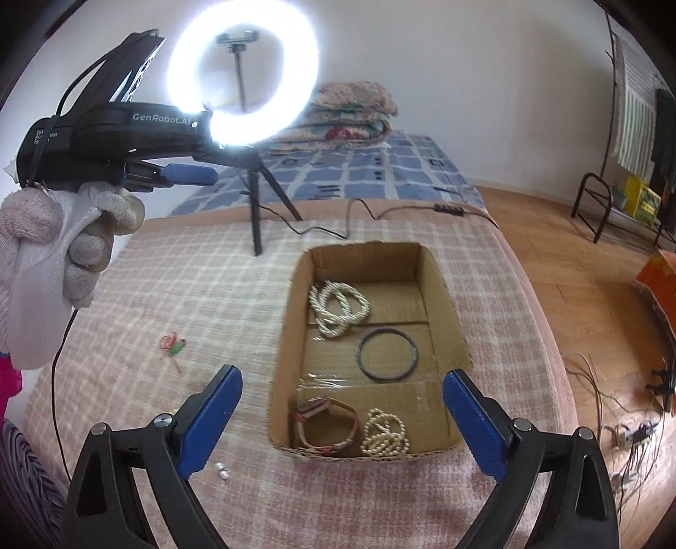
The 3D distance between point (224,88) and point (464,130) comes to 148 centimeters.
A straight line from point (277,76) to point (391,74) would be 126 centimeters long.
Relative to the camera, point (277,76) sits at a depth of 29 centimeters.
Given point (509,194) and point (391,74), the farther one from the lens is point (509,194).
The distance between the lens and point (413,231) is 48 centimeters.
